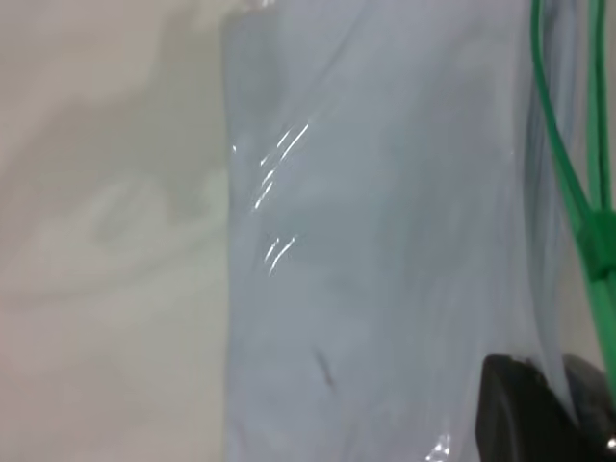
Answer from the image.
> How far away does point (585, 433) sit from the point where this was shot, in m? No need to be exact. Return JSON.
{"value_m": 0.12}
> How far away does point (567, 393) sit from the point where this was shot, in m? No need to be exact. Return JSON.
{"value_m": 0.12}
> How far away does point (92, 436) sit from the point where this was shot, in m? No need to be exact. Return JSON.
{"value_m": 0.29}
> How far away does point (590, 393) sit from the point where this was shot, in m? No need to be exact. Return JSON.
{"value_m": 0.11}
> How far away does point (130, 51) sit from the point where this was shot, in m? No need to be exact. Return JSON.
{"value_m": 0.36}
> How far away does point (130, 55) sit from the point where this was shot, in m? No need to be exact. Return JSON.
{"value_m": 0.36}
